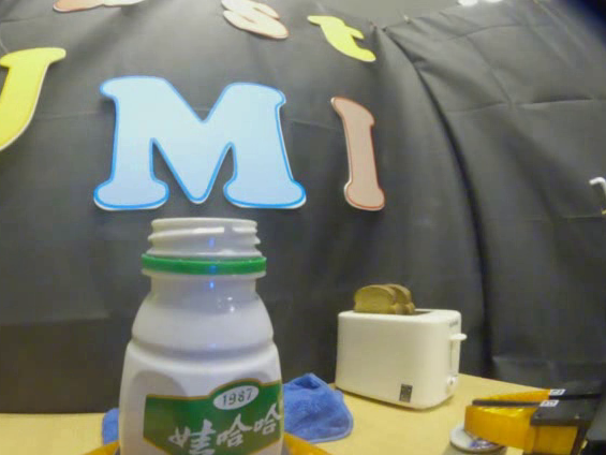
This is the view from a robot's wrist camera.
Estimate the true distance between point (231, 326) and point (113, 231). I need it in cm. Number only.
43.6
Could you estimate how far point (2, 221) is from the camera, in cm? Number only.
35.6
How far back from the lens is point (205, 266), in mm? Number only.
84
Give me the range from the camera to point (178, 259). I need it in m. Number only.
0.085
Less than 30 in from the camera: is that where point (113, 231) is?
yes
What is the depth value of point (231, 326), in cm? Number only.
8.5
